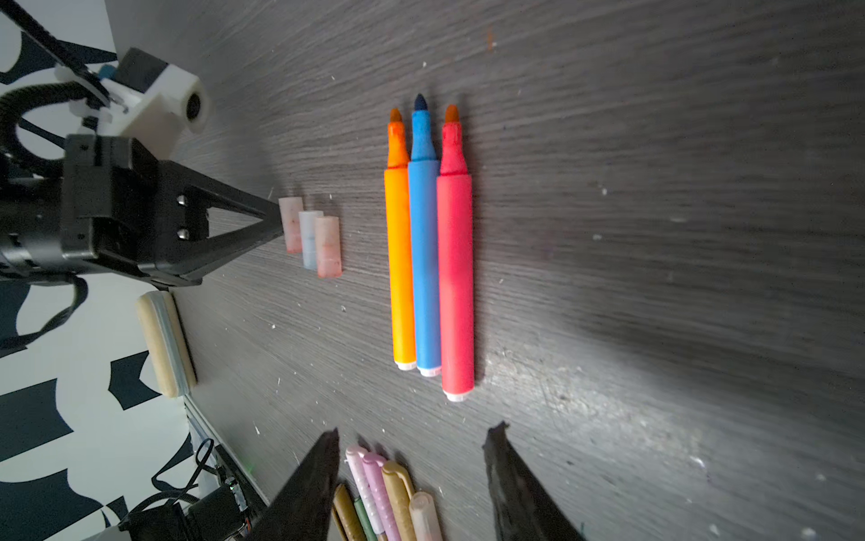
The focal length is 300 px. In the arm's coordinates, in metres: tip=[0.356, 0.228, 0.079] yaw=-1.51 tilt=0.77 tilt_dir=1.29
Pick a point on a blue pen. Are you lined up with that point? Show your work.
Blue pen: at (425, 164)
Going straight down, the gripper lands at: (504, 365)
Error right in the image ~ -0.035 m
Error up in the image ~ 0.083 m
Image right, in the arm's axes = (cos(yaw), sin(yaw)) = (cos(-1.51), sin(-1.51)) = (0.061, -0.998)
Image up, in the arm's axes = (-sin(yaw), cos(yaw)) = (0.998, 0.061)
Move = error right * image right + error up * image up = -0.035 * (0.061, -0.998) + 0.083 * (0.998, 0.061) = (0.081, 0.040) m
Target = tip + move = (0.356, 0.228) + (0.081, 0.040) = (0.437, 0.268) m
Distance to move = sqrt(0.081**2 + 0.040**2) = 0.090 m
Lined up (within 0.02 m)? 0.090 >= 0.02, so no
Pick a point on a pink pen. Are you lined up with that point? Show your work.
Pink pen: at (374, 460)
Going straight down, the gripper lands at: (504, 365)
Error right in the image ~ -0.084 m
Error up in the image ~ -0.094 m
Image right, in the arm's axes = (cos(yaw), sin(yaw)) = (cos(-1.51), sin(-1.51)) = (0.061, -0.998)
Image up, in the arm's axes = (-sin(yaw), cos(yaw)) = (0.998, 0.061)
Move = error right * image right + error up * image up = -0.084 * (0.061, -0.998) + (-0.094) * (0.998, 0.061) = (-0.099, 0.078) m
Target = tip + move = (0.356, 0.228) + (-0.099, 0.078) = (0.257, 0.306) m
Distance to move = sqrt((-0.099)**2 + 0.078**2) = 0.126 m
Lined up (within 0.02 m)? 0.126 >= 0.02, so no
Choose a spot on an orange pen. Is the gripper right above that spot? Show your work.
Orange pen: at (398, 154)
Going straight down, the gripper lands at: (504, 365)
Error right in the image ~ -0.053 m
Error up in the image ~ 0.088 m
Image right, in the arm's axes = (cos(yaw), sin(yaw)) = (cos(-1.51), sin(-1.51)) = (0.061, -0.998)
Image up, in the arm's axes = (-sin(yaw), cos(yaw)) = (0.998, 0.061)
Move = error right * image right + error up * image up = -0.053 * (0.061, -0.998) + 0.088 * (0.998, 0.061) = (0.085, 0.058) m
Target = tip + move = (0.356, 0.228) + (0.085, 0.058) = (0.441, 0.286) m
Distance to move = sqrt(0.085**2 + 0.058**2) = 0.103 m
Lined up (within 0.02 m)? 0.103 >= 0.02, so no
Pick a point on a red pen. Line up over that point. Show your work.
Red pen: at (454, 179)
Going straight down, the gripper lands at: (504, 365)
Error right in the image ~ -0.019 m
Error up in the image ~ 0.077 m
Image right, in the arm's axes = (cos(yaw), sin(yaw)) = (cos(-1.51), sin(-1.51)) = (0.061, -0.998)
Image up, in the arm's axes = (-sin(yaw), cos(yaw)) = (0.998, 0.061)
Move = error right * image right + error up * image up = -0.019 * (0.061, -0.998) + 0.077 * (0.998, 0.061) = (0.076, 0.024) m
Target = tip + move = (0.356, 0.228) + (0.076, 0.024) = (0.432, 0.252) m
Distance to move = sqrt(0.076**2 + 0.024**2) = 0.080 m
Already lined up (within 0.02 m)? 0.080 >= 0.02, so no
